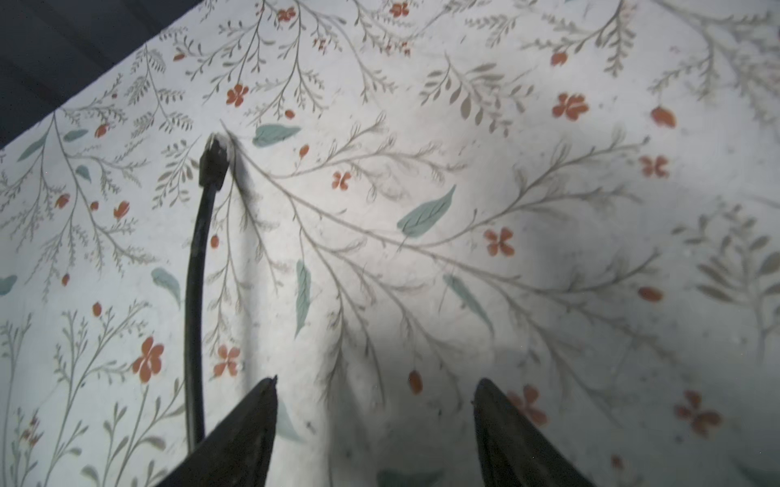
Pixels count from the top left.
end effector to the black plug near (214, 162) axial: 9.6 cm
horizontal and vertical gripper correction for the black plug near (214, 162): 8.9 cm to the left / 5.3 cm up
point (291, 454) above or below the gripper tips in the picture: below
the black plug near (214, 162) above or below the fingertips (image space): above
